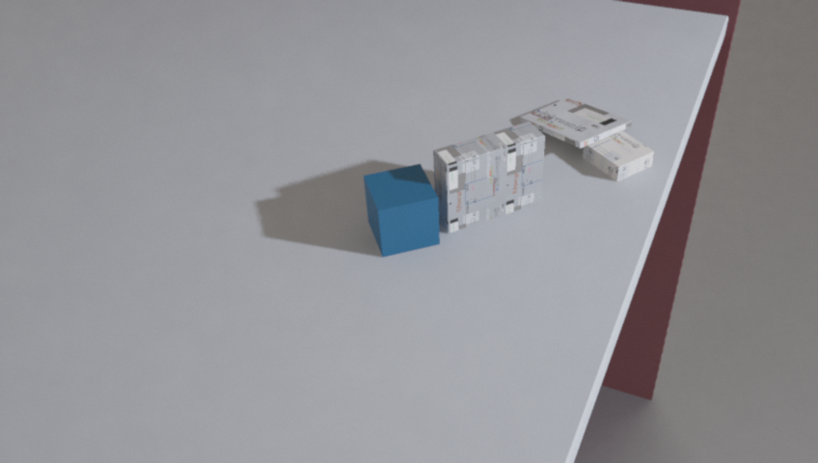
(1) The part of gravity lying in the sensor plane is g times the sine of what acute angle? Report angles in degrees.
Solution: 50
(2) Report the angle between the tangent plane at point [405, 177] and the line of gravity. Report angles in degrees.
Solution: 90
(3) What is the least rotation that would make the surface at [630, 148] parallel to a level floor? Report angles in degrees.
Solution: 0
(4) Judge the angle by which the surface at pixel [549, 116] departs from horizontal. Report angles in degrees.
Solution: 11
